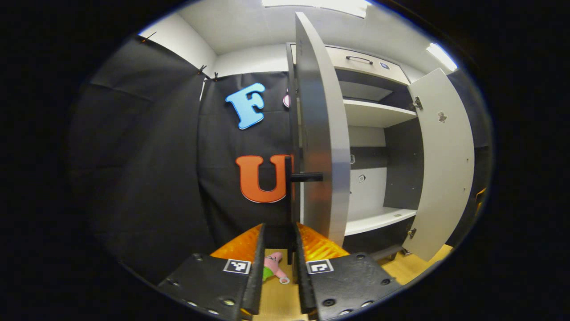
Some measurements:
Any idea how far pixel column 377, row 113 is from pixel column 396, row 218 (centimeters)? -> About 21.2 cm.
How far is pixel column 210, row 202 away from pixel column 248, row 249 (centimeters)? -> About 37.4 cm.
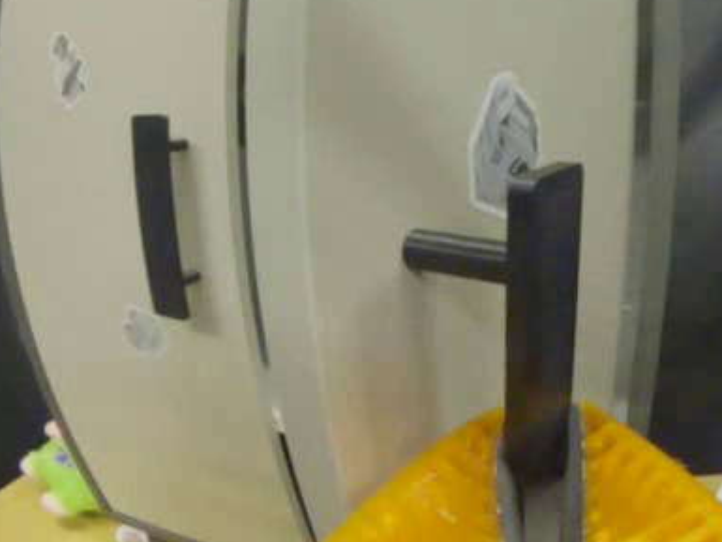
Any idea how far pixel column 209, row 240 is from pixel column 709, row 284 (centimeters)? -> About 74.6 cm.
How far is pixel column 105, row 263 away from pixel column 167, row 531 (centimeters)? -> About 35.7 cm.
